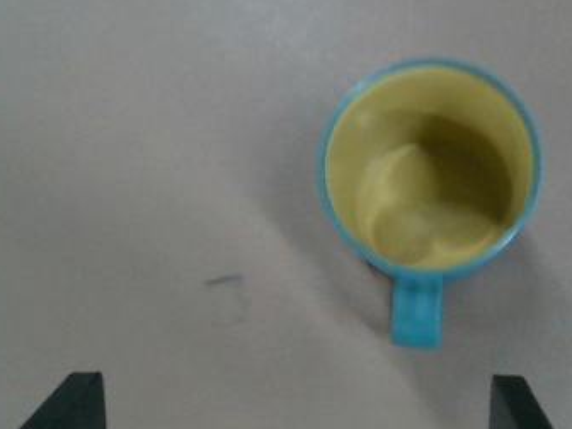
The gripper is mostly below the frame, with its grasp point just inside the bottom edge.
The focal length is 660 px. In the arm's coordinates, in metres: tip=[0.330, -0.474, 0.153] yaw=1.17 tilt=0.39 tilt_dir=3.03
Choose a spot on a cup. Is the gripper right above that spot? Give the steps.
Cup: at (429, 157)
Going straight down, the gripper lands at: (358, 385)
Error right in the picture ~ 0.040 m
Error up in the picture ~ 0.111 m
Picture right, in the arm's axes = (cos(yaw), sin(yaw)) = (cos(1.17), sin(1.17)) = (0.390, 0.921)
Picture up, in the arm's axes = (-sin(yaw), cos(yaw)) = (-0.921, 0.390)
Move = error right * picture right + error up * picture up = 0.040 * (0.390, 0.921) + 0.111 * (-0.921, 0.390) = (-0.087, 0.080) m
Goal = tip + move = (0.330, -0.474) + (-0.087, 0.080) = (0.243, -0.394) m
Length of the move = sqrt((-0.087)**2 + 0.080**2) = 0.118 m
Lined up (within 0.02 m)? 0.118 >= 0.02, so no
